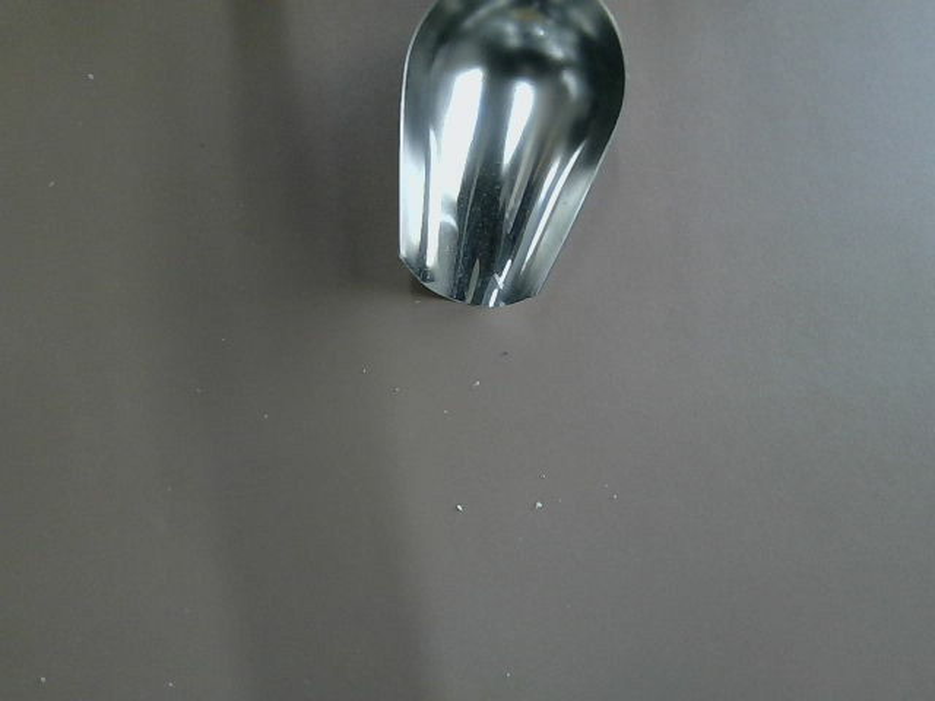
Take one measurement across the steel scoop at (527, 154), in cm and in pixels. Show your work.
True span ≈ 9.2 cm
Edges: (399, 154), (605, 154)
Apparent span = 605 - 399 = 206 px
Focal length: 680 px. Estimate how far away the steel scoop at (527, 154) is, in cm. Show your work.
Depth = focal length * true span / apparent span = 680 * 9.2 / 206 = 30.4 cm
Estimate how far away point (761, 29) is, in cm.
33.1
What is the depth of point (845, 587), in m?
0.336
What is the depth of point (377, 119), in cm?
33.4
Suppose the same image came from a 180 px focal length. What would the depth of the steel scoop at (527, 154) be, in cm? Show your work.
Depth = focal length * true span / apparent span = 180 * 9.2 / 206 = 8.0 cm
